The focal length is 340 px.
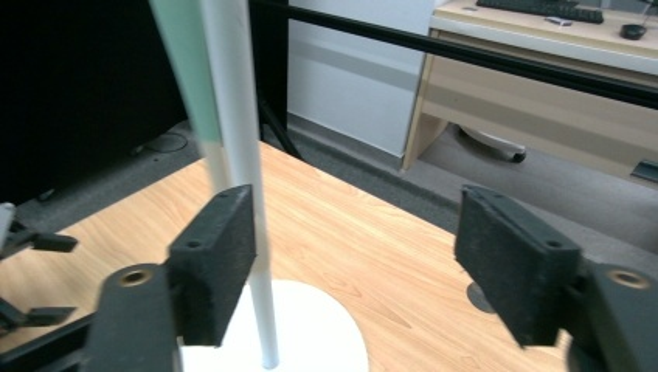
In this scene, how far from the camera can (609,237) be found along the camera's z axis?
4.685 ft

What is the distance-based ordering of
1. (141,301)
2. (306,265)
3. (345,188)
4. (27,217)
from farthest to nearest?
(27,217)
(345,188)
(306,265)
(141,301)

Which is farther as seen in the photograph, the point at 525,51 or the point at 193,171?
the point at 525,51

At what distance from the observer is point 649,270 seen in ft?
4.247

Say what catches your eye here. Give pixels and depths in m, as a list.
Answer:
- pole (242, 155): 0.179 m
- desk (550, 110): 1.227 m

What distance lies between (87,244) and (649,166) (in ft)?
5.186

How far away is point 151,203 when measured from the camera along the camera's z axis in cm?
55.9

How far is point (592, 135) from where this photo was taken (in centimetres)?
118.6

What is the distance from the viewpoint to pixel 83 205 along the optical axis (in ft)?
4.582

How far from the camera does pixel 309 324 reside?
0.399 metres

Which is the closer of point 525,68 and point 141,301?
point 141,301

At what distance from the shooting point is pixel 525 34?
111.0 cm

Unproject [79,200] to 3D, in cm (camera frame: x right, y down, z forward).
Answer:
(-105.0, 6.4, 141.5)

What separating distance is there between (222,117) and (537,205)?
175.6cm

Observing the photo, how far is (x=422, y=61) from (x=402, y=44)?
0.346 meters

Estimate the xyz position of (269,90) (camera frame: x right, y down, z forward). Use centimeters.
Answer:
(-29.0, -46.7, 165.6)

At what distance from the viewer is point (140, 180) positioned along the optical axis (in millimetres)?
1545

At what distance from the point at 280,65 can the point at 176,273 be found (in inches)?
64.63
